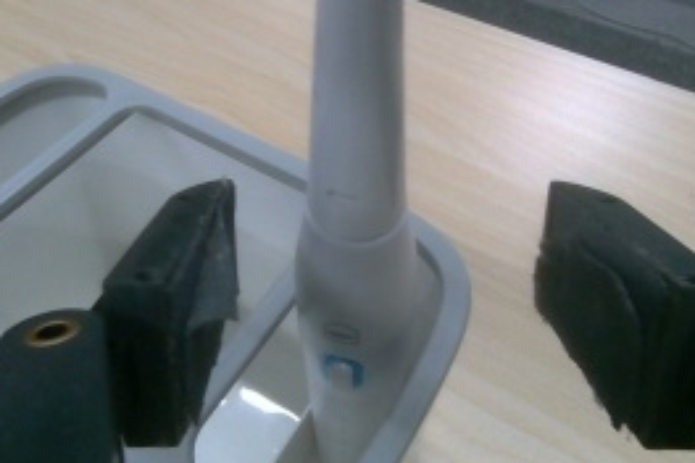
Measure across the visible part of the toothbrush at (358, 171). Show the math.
Actual size ~ 1.4 cm
Endpoints: (310, 174), (405, 170)
Apparent size = sqrt((405 - 310)**2 + (174 - 170)**2) = 95 px
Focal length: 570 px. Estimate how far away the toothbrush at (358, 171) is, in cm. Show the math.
Distance from the camera = focal length * actual size / apparent size = 570 * 1.4 / 95 = 8.4 cm
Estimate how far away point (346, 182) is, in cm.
8.0
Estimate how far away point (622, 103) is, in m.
0.33
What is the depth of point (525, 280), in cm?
25.2
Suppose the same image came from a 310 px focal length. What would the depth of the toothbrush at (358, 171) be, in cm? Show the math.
Distance from the camera = focal length * actual size / apparent size = 310 * 1.4 / 95 = 4.6 cm
